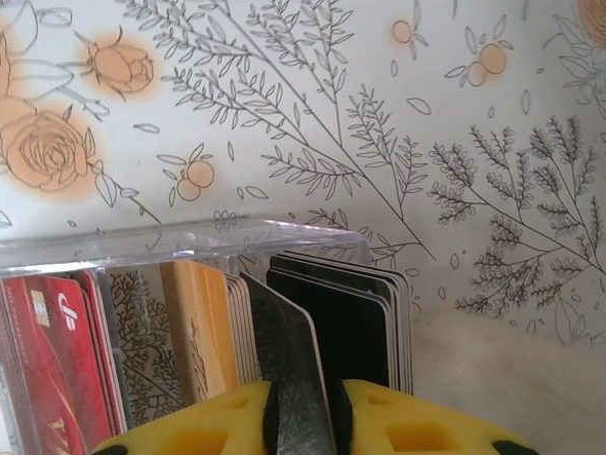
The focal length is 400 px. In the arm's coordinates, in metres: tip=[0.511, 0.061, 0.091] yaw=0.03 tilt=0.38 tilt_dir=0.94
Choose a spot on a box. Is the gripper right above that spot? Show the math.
Box: at (178, 239)
Where the gripper would land: (308, 399)
Gap right in the picture: about -0.030 m
Gap up in the picture: about 0.032 m
Picture right, in the arm's axes = (cos(yaw), sin(yaw)) = (cos(0.03), sin(0.03)) = (1.000, 0.030)
Picture up, in the arm's axes = (-sin(yaw), cos(yaw)) = (-0.030, 1.000)
Move = gap right * picture right + gap up * picture up = -0.030 * (1.000, 0.030) + 0.032 * (-0.030, 1.000) = (-0.031, 0.031) m
Goal = tip + move = (0.511, 0.061) + (-0.031, 0.031) = (0.480, 0.092) m
Length of the move = sqrt((-0.031)^2 + 0.031^2) = 0.044 m
Lined up (within 0.02 m)? 0.044 >= 0.02, so no
